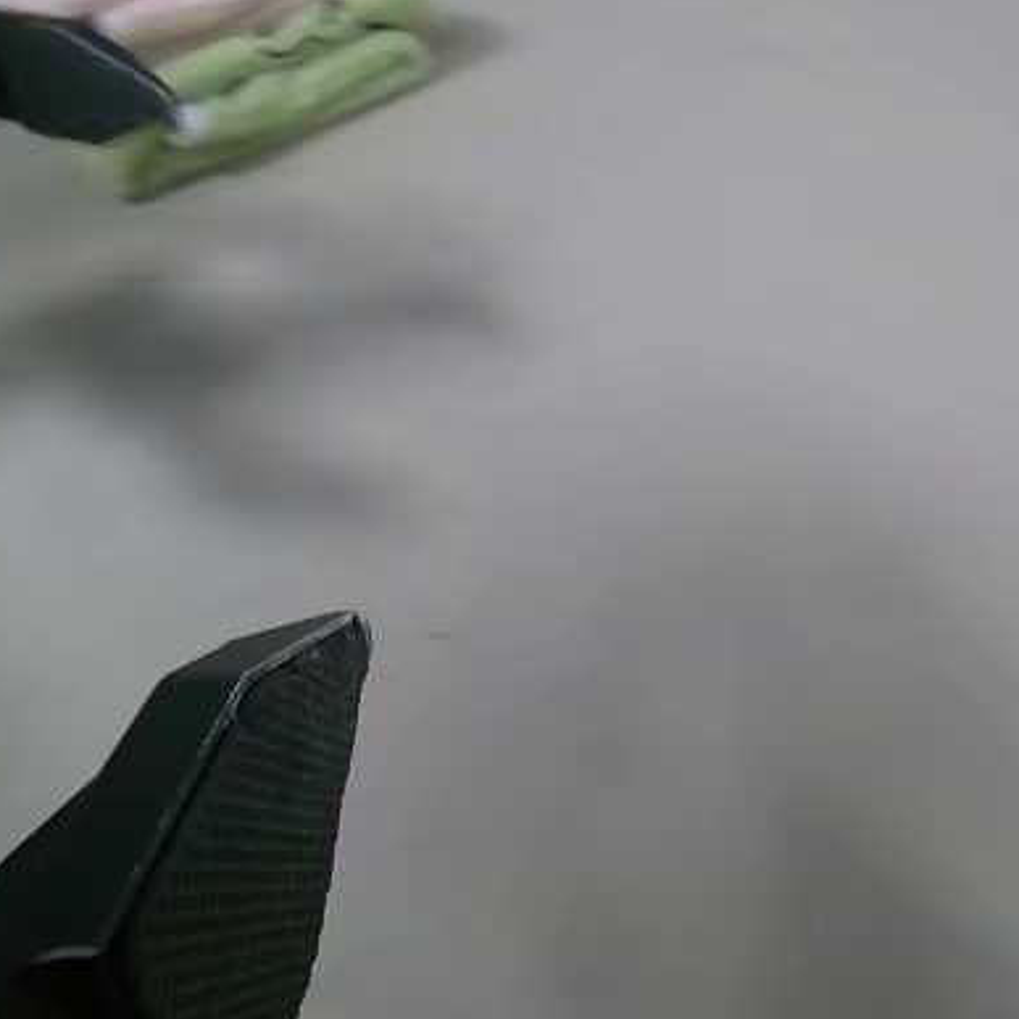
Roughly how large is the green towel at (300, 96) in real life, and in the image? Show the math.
Real size: about 15.3 cm
Opposite edges: (109, 181), (422, 43)
Size in the image = sqrt((422 - 109)^2 + (181 - 43)^2) = 342 px
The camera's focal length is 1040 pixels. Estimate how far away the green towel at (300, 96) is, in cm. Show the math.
Depth = focal length * real size / size in the image = 1040 * 15.3 / 342 = 46.5 cm
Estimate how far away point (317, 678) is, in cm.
9.0
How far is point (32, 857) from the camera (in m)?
0.062
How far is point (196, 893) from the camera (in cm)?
6.5
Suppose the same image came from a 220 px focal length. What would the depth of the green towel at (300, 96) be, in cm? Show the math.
Depth = focal length * real size / size in the image = 220 * 15.3 / 342 = 9.8 cm
